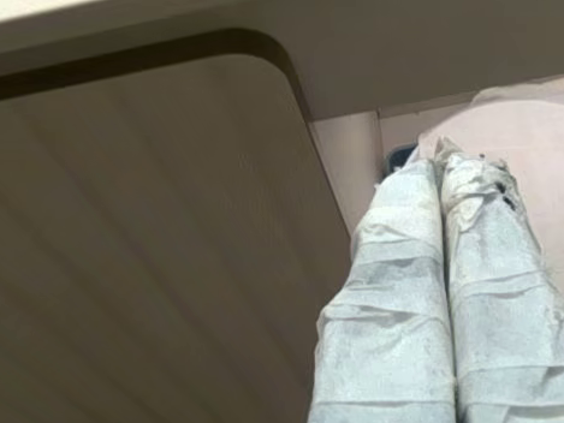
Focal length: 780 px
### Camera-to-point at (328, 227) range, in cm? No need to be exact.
Approximately 42 centimetres.

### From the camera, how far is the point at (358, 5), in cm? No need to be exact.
Depth: 31 centimetres.

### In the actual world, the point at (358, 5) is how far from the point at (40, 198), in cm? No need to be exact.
I'd say 19 centimetres.

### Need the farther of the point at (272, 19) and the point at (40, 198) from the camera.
The point at (40, 198) is more distant.

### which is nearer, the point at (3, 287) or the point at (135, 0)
The point at (135, 0) is the nearer one.

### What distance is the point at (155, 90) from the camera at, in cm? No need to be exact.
33 centimetres or so.

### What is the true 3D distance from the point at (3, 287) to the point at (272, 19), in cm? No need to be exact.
About 24 centimetres apart.

